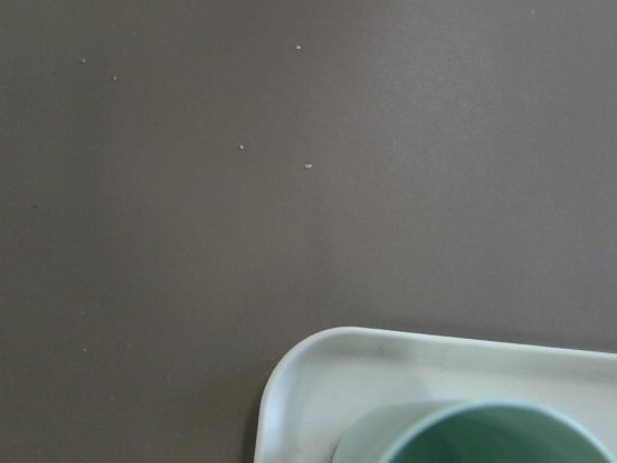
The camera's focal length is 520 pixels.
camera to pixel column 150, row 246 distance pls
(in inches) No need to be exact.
9
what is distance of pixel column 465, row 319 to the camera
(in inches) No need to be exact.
9
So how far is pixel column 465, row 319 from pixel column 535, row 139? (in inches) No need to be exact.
4
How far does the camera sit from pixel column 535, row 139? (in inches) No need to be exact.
10
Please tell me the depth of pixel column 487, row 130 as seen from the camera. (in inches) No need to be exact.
10
